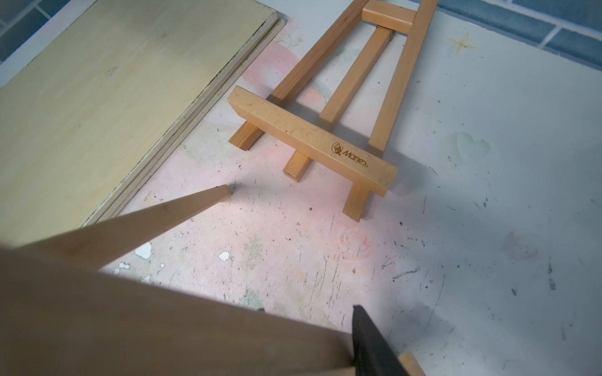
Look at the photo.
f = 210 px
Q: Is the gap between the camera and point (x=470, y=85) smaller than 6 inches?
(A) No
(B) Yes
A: A
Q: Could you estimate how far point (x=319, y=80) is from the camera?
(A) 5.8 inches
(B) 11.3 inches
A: B
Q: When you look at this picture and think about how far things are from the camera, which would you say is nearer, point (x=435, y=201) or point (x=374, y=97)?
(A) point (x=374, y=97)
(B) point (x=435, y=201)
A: B
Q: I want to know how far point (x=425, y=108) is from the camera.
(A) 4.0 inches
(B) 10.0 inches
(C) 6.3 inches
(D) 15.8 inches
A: B
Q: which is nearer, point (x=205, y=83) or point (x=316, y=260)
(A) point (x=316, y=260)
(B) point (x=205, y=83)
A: A
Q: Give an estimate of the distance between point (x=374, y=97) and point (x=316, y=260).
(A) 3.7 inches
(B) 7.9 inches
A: B
